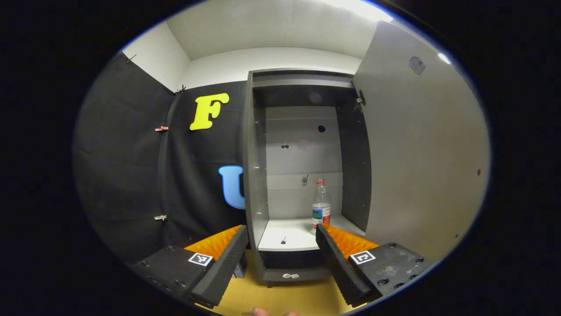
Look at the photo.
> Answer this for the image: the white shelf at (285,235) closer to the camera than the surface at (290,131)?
yes
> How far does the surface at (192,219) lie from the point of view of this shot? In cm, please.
approximately 75.2 cm
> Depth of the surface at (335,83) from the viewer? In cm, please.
approximately 38.9 cm
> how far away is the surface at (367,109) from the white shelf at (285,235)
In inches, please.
approximately 21.7 in
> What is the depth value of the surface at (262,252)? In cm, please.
approximately 35.2 cm
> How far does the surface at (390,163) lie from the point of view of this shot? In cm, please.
approximately 26.7 cm
